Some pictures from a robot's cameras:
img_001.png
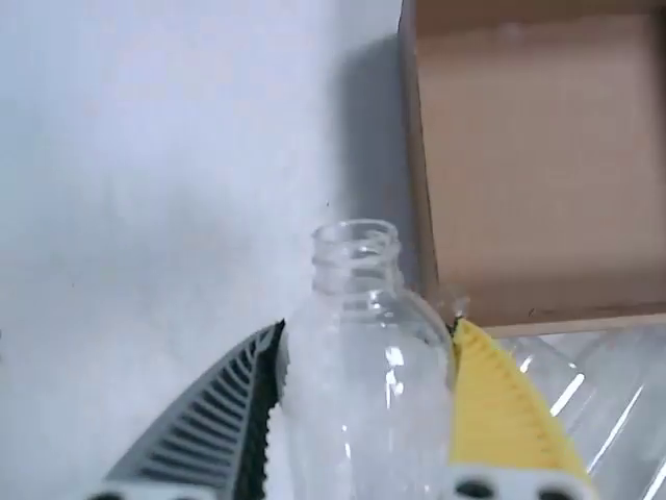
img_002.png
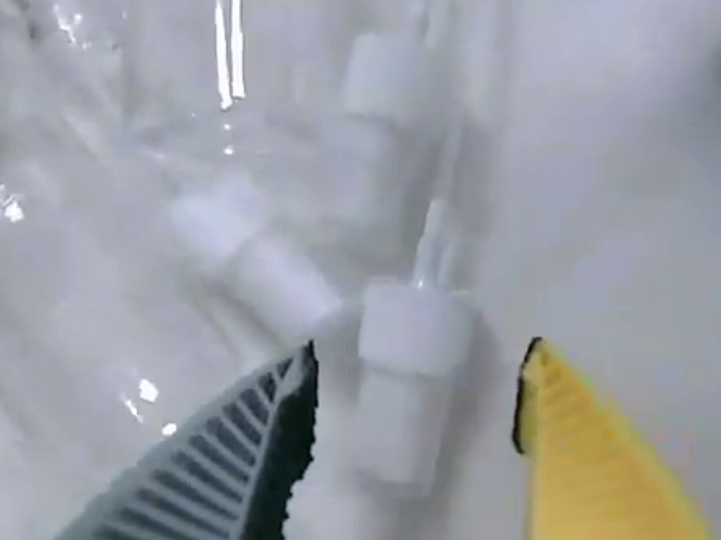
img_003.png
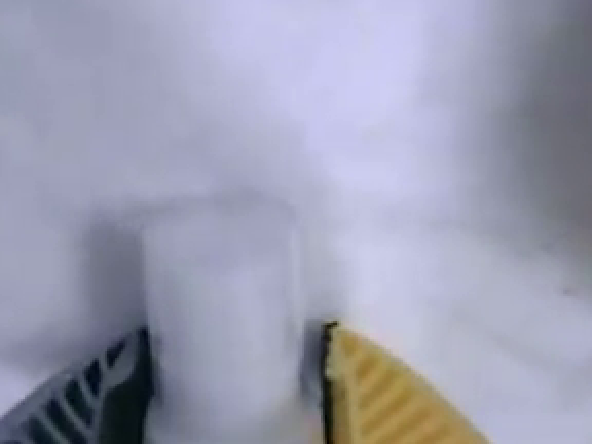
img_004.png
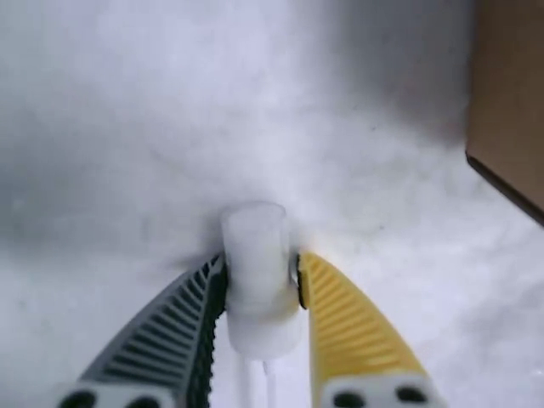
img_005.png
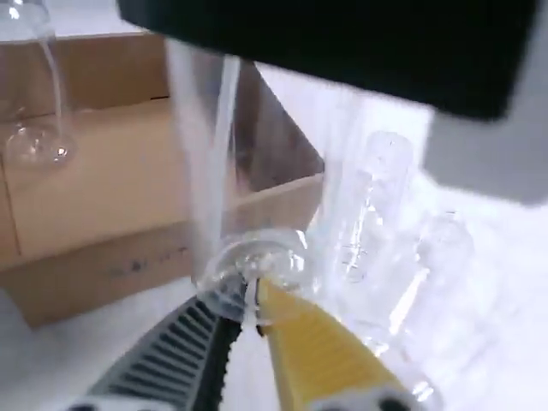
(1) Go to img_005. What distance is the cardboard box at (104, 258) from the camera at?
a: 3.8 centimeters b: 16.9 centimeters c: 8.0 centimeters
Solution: b: 16.9 centimeters
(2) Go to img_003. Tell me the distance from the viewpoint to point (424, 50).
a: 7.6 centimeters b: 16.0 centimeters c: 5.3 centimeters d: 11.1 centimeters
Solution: d: 11.1 centimeters
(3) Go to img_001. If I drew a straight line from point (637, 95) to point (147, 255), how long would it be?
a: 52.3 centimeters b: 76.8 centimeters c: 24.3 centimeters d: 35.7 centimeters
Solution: c: 24.3 centimeters
